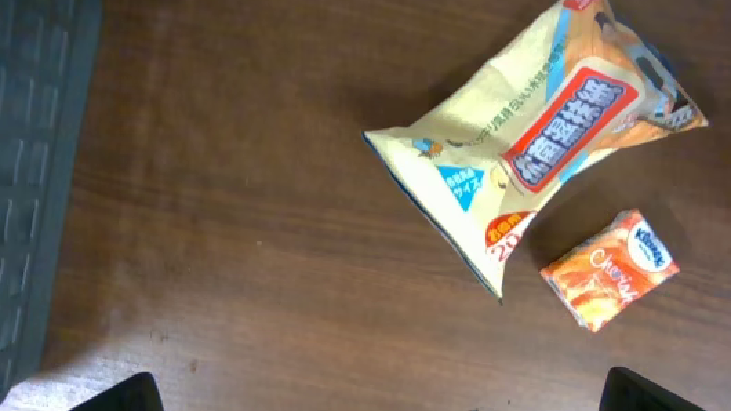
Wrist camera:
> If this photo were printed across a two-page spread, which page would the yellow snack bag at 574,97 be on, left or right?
right
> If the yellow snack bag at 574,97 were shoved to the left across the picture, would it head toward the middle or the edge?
the middle
